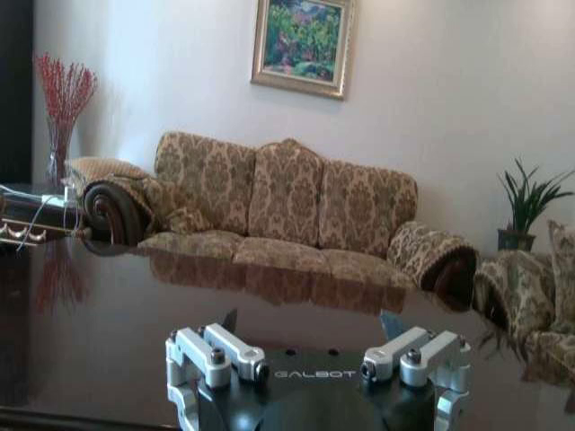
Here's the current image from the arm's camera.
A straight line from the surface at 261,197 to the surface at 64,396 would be 5.9 feet long.
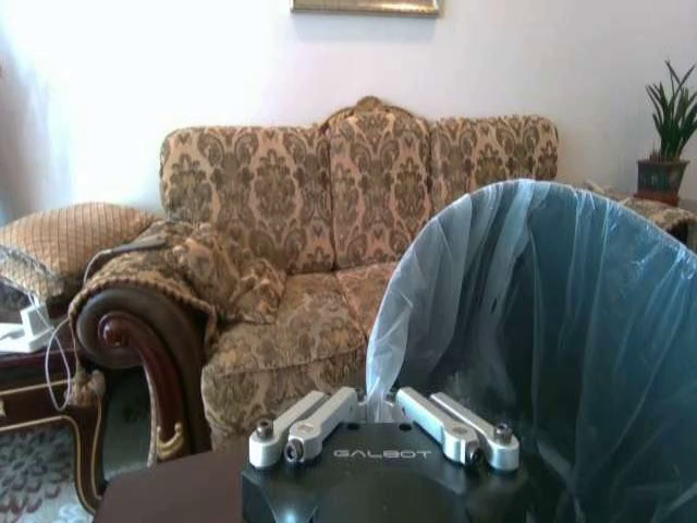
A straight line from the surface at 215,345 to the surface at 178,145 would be 2.5 feet long.
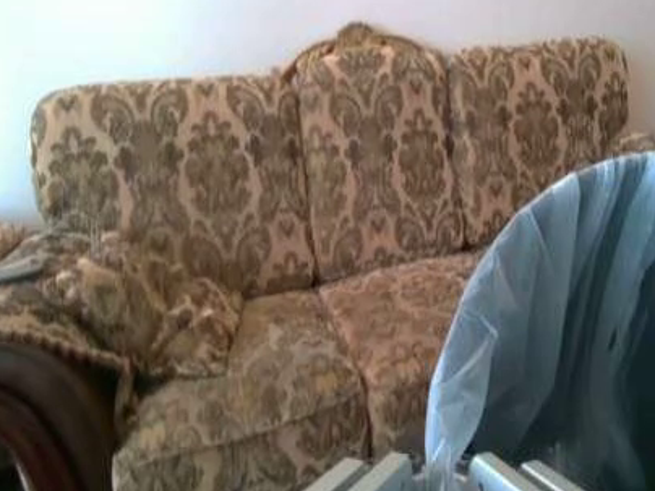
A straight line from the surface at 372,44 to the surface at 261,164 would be 1.6 feet long.
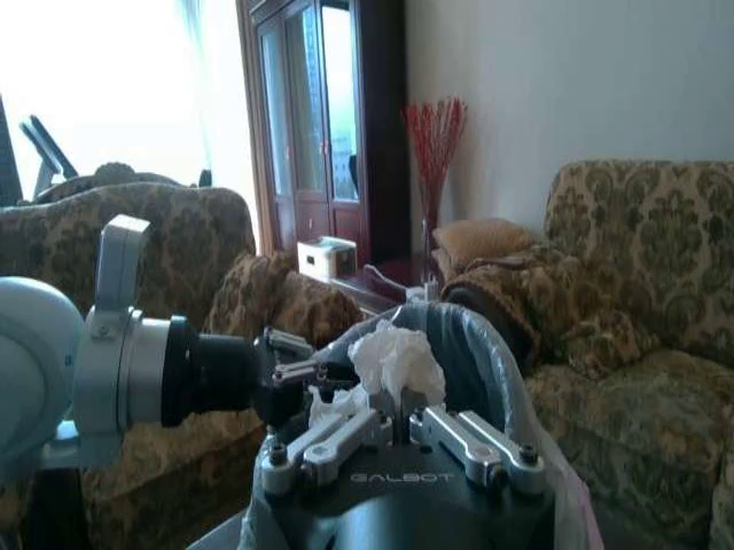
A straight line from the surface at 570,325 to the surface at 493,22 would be 4.8 feet long.
